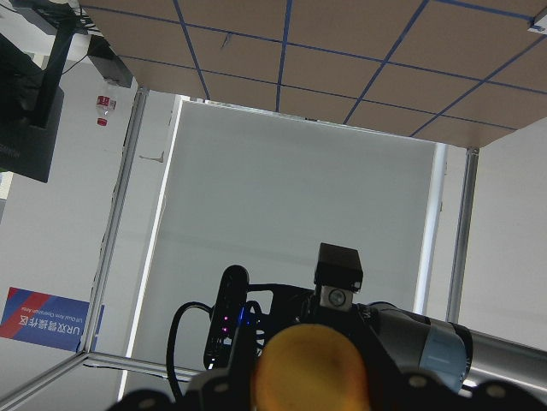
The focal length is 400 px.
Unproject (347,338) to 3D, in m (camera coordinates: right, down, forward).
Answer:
(0.025, 0.049, 0.142)

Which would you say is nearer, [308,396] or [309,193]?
[308,396]

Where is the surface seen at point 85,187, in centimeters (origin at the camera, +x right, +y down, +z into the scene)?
(-114.2, -9.3, 234.2)

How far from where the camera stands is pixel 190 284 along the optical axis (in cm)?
235.6

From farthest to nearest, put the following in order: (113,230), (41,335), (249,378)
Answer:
1. (41,335)
2. (113,230)
3. (249,378)

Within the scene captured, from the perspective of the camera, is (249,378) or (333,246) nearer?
(249,378)

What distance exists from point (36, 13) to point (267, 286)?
115.1 cm

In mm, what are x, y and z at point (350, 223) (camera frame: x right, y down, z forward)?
(436, 121, 2381)

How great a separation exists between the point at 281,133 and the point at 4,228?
1735mm

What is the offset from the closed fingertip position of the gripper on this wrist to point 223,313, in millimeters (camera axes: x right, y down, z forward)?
(-56, 32, 167)

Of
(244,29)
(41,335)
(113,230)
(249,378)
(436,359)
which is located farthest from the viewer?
(41,335)

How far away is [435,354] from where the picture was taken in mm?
406

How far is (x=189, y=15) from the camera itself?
2.862 feet

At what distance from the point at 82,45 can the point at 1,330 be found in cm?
191.9

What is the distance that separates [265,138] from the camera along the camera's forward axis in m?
2.408

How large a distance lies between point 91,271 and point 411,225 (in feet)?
6.288

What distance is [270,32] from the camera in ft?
2.919

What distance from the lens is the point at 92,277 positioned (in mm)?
2318

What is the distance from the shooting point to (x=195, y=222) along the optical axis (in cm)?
237.8

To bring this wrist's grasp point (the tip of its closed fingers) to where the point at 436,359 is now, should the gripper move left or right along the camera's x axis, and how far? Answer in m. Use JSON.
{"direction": "right", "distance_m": 0.151}

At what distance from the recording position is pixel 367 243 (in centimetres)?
237.5

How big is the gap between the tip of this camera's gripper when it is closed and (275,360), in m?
0.028

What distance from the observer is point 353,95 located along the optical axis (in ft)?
3.754

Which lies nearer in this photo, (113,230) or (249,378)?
(249,378)

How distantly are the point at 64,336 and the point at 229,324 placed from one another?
2406mm

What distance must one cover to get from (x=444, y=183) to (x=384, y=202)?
0.384 metres

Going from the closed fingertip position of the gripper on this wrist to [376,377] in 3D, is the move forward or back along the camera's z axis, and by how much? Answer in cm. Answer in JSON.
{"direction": "back", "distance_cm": 3.4}
